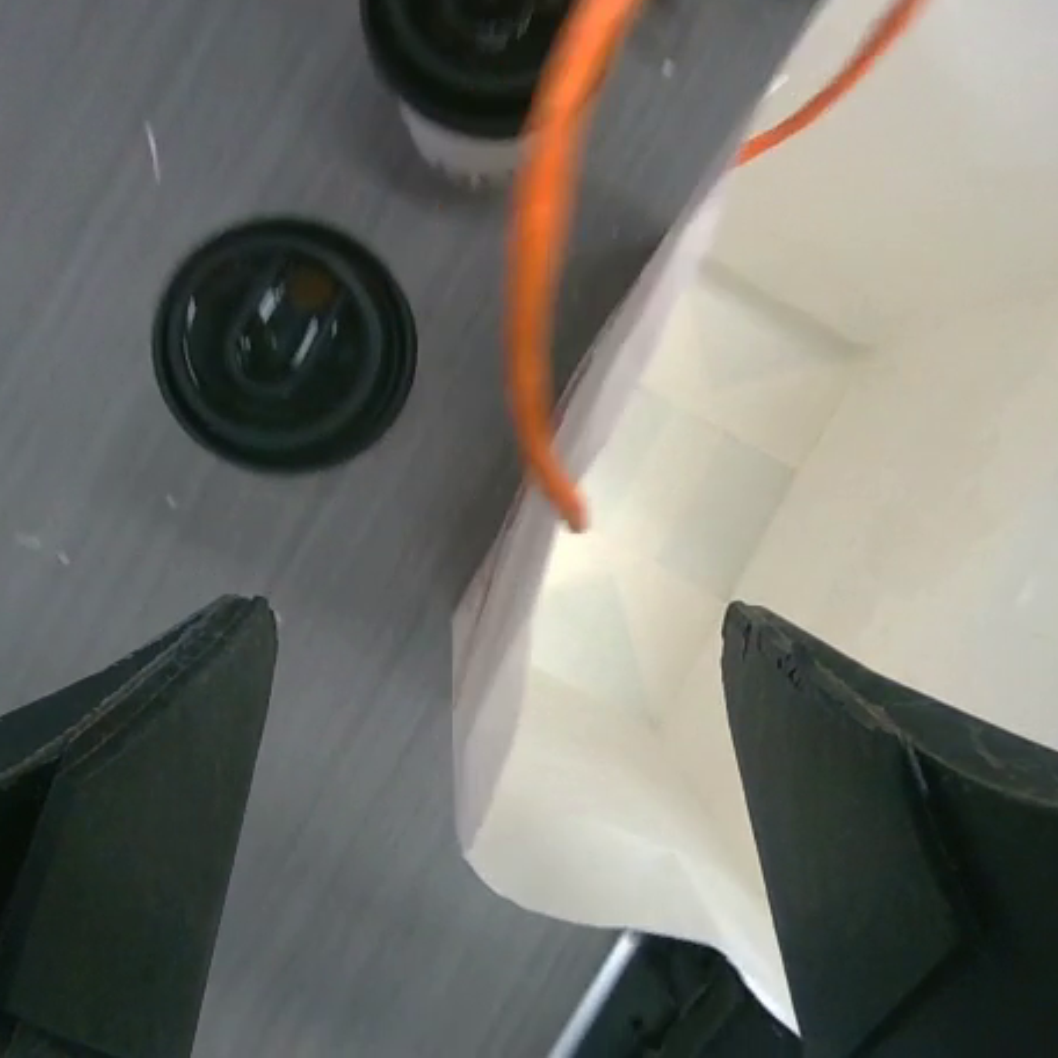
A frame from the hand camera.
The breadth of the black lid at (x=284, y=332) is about 0.088 m.
